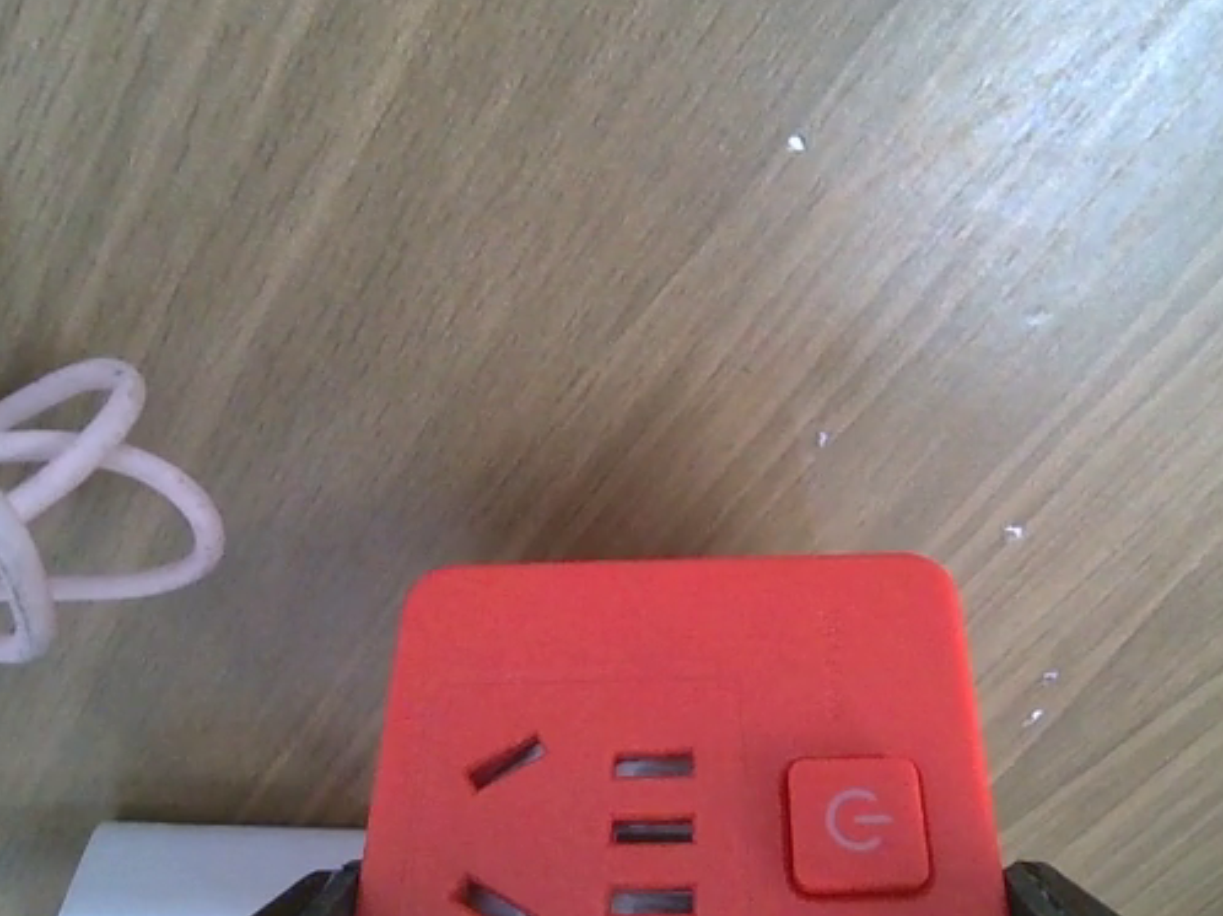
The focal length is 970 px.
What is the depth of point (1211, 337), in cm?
13.2
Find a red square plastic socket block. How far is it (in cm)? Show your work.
Position in the image: (681, 914)
Edge pixels: (367, 857), (998, 857)
Apparent size = 998 − 367 = 631 px
True size ≈ 5.6 cm
Depth = focal length × true size / apparent size = 970 × 5.6 / 631 = 8.6 cm
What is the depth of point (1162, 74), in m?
0.111
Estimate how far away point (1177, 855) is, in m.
0.203
